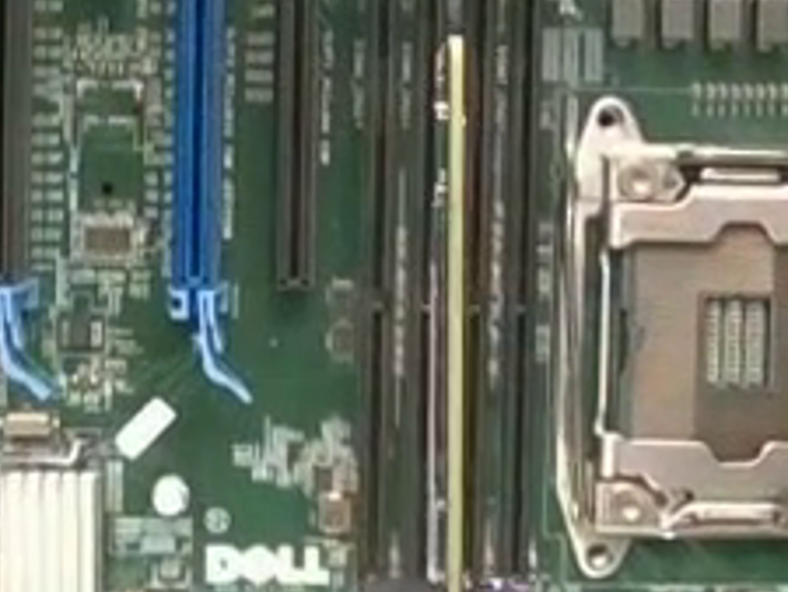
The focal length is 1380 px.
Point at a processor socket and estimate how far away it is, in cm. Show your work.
Location: (737, 278)
Endpoints: (730, 536), (736, 147)
Span in the image = √((736 - 730)² + (536 - 147)²) = 389 px
Actual span ≈ 8.4 cm
Depth = focal length × actual span / span in the image = 1380 × 8.4 / 389 = 29.8 cm
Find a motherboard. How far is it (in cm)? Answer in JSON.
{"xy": [495, 120], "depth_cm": 29.6}
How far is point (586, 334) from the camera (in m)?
0.30
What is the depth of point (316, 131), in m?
0.29
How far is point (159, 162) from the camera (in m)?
0.30
